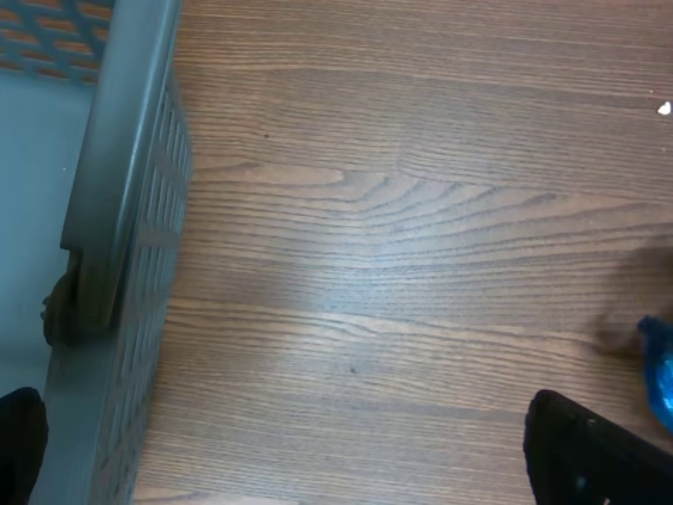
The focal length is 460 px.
Input: how far is the grey basket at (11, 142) in front of gripper along the direction its pointing
In millimetres, please.
Output: About 318 mm
Input: Is the grey basket found on the right side of the jaws from the camera's view? Return a boolean.
Output: False
